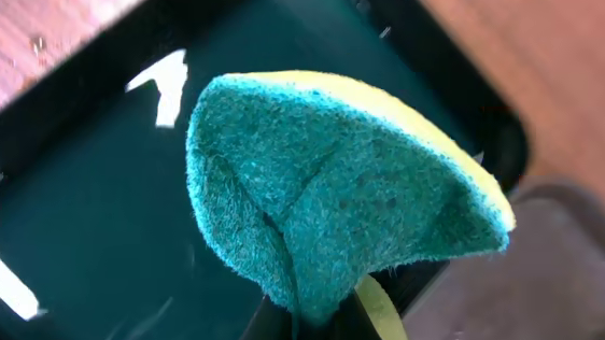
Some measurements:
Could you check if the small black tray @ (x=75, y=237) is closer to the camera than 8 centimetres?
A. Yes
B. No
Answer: B.
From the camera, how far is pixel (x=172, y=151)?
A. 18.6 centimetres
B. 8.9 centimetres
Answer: A.
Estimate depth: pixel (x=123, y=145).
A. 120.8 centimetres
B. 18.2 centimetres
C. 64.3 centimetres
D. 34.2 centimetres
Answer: B.
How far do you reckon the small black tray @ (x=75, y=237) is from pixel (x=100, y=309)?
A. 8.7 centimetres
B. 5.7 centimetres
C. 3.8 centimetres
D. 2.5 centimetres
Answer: C.
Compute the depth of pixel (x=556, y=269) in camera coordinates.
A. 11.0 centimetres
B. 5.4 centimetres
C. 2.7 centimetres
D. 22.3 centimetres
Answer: D.
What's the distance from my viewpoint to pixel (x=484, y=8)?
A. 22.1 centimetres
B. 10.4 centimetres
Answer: A.
